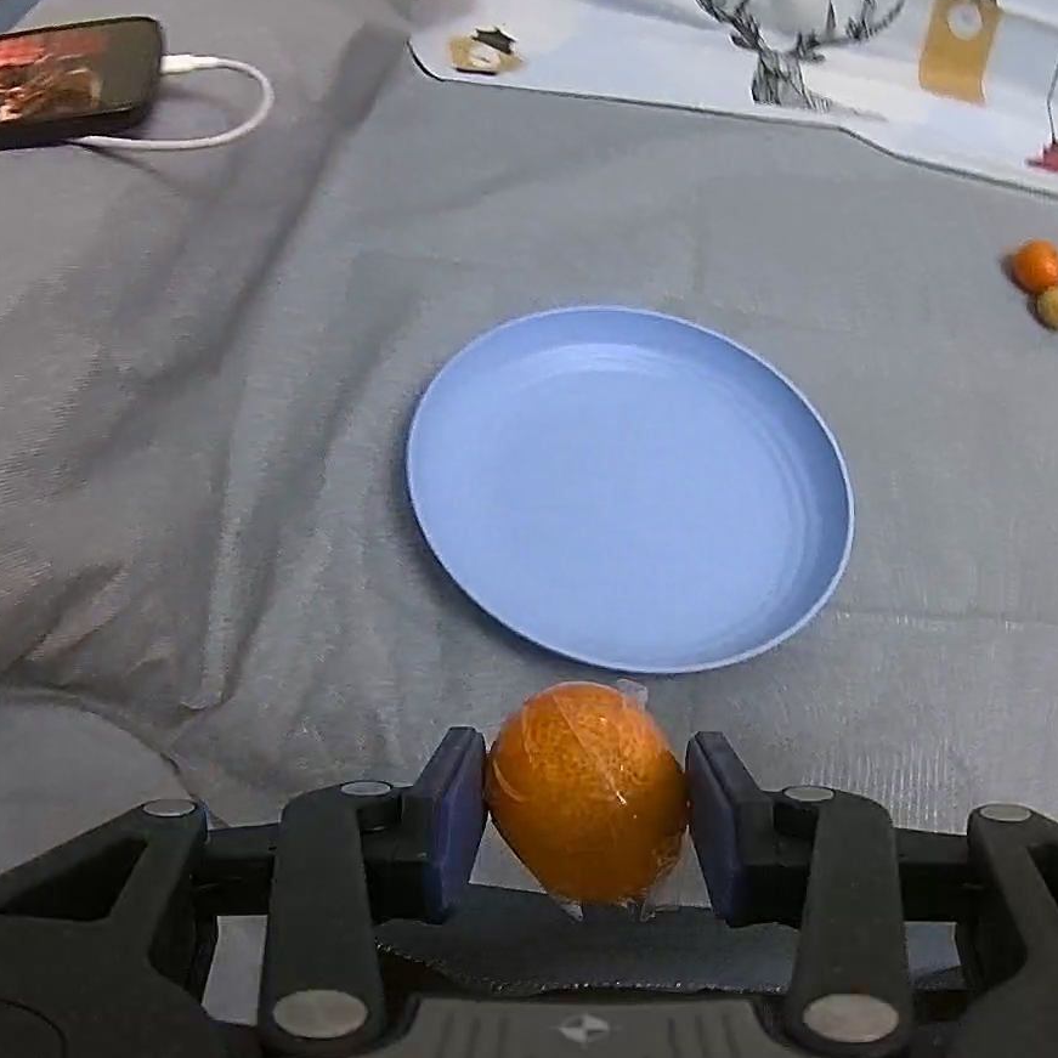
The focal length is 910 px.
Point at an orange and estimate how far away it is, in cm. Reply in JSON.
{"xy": [587, 781], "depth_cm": 13.0}
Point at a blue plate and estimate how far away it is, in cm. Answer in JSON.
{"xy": [620, 480], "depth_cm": 39.9}
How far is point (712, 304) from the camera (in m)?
0.485
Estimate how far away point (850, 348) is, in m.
0.482
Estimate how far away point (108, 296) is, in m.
0.273
